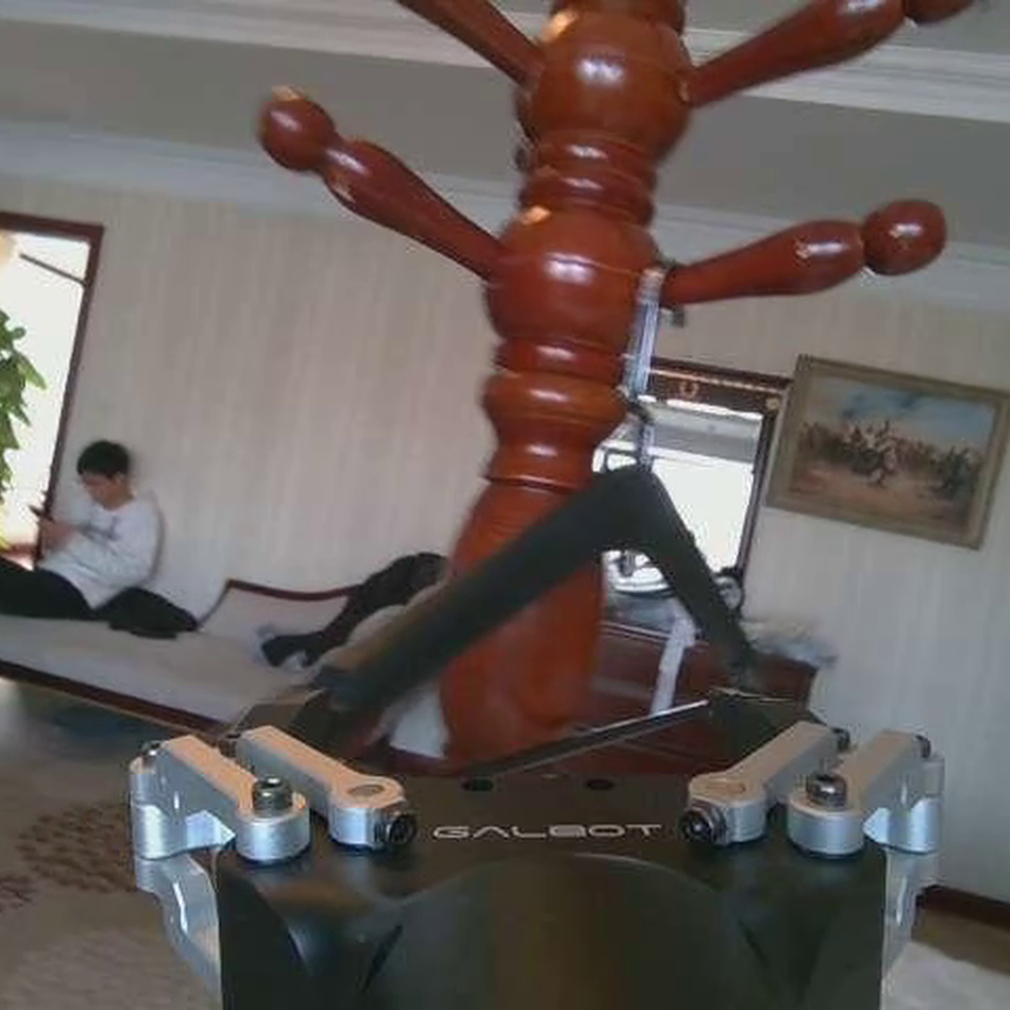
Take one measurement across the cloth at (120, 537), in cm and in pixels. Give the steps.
Real size ≈ 51.2 cm
Opposite edges: (77, 590), (152, 499)
Apparent size = √((152 - 77)² + (590 - 499)²) = 118 px
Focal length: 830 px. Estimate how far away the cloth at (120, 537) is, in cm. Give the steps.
Depth = focal length × real size / apparent size = 830 × 51.2 / 118 = 360.1 cm
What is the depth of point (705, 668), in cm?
283.3
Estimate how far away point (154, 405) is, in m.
3.797
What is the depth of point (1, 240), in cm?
412.9
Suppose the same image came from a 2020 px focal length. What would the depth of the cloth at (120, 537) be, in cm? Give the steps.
Depth = focal length × real size / apparent size = 2020 × 51.2 / 118 = 876.5 cm
